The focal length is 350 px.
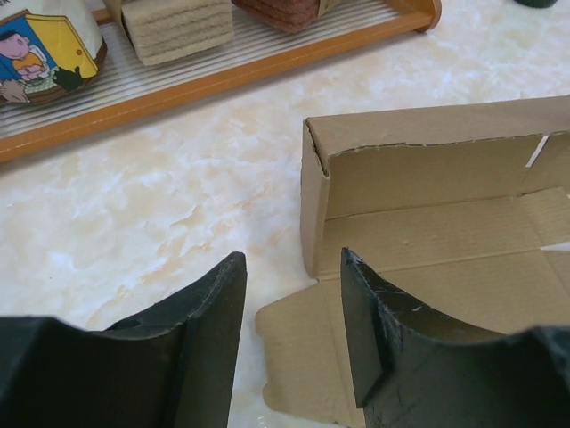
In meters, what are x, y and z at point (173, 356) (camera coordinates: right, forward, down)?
(-0.021, 0.062, 0.026)

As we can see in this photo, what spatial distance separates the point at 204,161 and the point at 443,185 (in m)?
0.20

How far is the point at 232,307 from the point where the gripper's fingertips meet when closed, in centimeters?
4.1

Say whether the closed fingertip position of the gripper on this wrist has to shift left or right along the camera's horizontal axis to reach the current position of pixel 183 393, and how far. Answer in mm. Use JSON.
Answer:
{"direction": "left", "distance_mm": 22}

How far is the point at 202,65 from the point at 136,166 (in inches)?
5.46

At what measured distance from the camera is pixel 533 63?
1.283 feet

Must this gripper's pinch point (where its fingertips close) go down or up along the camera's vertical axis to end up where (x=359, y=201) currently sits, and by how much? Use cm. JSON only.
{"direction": "up", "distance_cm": 2.9}

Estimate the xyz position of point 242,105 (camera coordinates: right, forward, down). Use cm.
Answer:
(-4.6, 34.1, -10.7)

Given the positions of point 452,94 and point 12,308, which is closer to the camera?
point 12,308

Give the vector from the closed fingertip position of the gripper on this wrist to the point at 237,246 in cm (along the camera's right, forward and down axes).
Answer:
(-3.9, 10.7, 0.4)

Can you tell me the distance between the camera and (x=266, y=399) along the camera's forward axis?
201mm

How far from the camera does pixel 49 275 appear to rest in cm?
24.0

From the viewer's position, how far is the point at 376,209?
0.896ft

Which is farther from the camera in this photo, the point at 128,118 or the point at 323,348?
the point at 128,118

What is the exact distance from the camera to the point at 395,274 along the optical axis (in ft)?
0.81

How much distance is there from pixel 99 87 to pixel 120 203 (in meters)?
0.14

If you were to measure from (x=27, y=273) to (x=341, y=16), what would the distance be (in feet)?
1.39

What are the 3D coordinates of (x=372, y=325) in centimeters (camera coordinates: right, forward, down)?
(2.1, 8.7, 2.8)

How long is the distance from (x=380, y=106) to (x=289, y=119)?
93 mm

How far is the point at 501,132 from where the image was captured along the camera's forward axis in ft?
0.61

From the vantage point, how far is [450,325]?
7.1 cm

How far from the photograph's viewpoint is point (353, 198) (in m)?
0.26

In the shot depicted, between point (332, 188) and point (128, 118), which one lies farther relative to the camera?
point (128, 118)

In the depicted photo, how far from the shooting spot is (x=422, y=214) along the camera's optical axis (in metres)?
0.28

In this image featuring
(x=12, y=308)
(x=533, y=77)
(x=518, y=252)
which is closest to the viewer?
(x=12, y=308)

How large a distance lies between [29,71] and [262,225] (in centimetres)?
22.9

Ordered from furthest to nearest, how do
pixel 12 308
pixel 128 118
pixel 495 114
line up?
pixel 128 118, pixel 12 308, pixel 495 114
